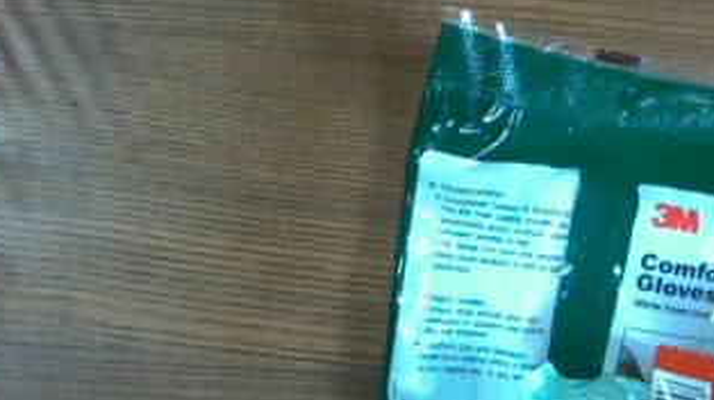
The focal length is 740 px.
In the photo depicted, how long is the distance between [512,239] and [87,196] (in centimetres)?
13.5

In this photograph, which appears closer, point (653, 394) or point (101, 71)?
point (653, 394)

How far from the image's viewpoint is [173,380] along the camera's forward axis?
0.787ft

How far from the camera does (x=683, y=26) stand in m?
0.252

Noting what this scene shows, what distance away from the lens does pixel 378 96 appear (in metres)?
0.246

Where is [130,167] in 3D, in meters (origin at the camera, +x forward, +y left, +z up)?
(0.242, 0.072, 0.011)

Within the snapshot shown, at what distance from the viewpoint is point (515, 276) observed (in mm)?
230

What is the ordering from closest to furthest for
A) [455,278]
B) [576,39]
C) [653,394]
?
[653,394], [455,278], [576,39]

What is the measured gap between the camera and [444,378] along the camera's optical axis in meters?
0.227

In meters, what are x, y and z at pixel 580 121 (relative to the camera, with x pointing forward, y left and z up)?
(0.229, -0.071, 0.025)

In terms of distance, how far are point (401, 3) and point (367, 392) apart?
5.11 inches

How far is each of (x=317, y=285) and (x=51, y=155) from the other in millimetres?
94

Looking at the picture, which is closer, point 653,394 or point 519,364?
point 653,394

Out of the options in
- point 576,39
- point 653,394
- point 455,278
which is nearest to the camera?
point 653,394

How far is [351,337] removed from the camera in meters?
0.243

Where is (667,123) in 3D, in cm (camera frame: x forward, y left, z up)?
(23.2, -10.0, 2.5)

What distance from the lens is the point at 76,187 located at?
9.48 inches

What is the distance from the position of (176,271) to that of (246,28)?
0.082 m

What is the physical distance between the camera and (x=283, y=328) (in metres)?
0.242

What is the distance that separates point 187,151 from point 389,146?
0.066 metres

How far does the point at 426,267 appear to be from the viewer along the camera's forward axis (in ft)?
0.752
